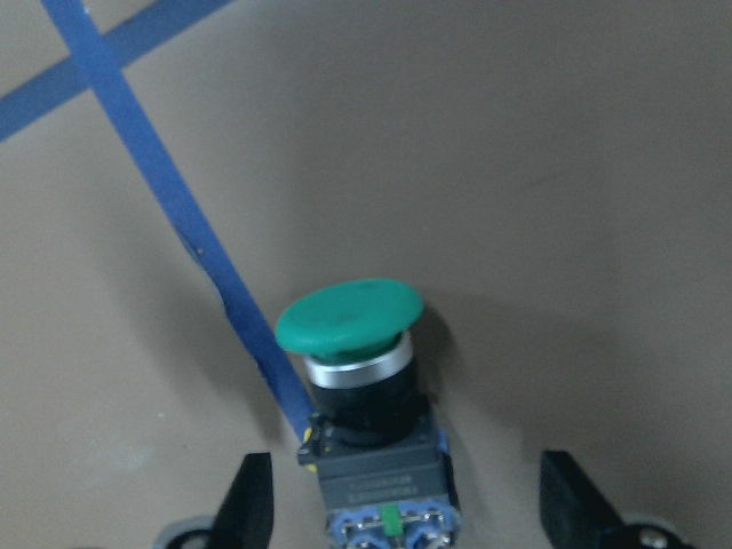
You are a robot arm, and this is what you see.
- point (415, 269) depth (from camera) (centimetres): 15.4
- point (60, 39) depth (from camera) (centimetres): 14.4
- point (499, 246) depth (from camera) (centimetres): 15.2
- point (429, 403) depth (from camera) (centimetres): 15.0
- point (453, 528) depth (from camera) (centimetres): 14.5
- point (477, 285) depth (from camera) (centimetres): 15.5
